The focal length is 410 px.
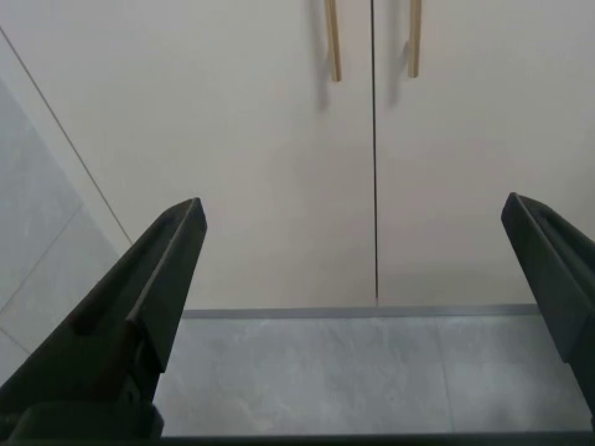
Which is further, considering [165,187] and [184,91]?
[165,187]

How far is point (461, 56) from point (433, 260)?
32.8cm

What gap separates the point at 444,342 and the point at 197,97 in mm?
634

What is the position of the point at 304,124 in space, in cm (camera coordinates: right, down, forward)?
(0.9, -11.7, 48.2)

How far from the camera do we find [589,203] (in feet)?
1.741

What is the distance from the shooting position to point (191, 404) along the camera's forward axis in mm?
771

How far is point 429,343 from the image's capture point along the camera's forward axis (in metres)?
0.781

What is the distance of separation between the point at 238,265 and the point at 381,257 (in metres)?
0.233

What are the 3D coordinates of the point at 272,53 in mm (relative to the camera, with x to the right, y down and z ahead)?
(-26, -177, 426)

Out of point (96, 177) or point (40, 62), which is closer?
point (40, 62)

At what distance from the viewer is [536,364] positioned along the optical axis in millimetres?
720

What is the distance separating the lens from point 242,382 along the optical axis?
788 mm

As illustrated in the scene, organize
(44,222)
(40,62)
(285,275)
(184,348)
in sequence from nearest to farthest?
(40,62), (44,222), (285,275), (184,348)

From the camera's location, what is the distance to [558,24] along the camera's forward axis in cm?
37.7

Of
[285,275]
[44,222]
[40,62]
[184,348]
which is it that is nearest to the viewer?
[40,62]

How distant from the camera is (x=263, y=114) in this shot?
478mm

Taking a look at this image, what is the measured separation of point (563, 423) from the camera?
647 millimetres

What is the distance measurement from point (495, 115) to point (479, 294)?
0.353 metres

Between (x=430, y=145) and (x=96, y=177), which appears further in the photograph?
(x=96, y=177)

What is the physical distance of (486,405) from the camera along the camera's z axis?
0.685m

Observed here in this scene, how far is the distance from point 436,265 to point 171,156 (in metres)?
0.430

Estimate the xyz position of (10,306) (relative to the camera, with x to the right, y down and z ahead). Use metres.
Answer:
(-0.337, 0.099, 0.497)

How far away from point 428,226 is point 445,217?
28 mm
